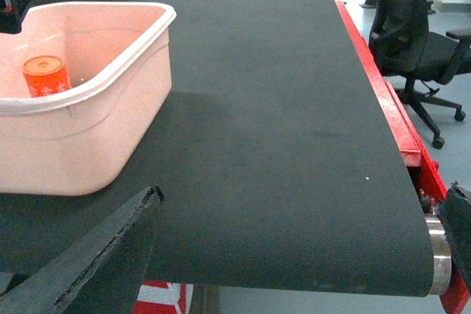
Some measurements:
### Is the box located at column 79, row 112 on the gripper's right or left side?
left

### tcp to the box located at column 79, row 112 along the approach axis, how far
20.7 cm

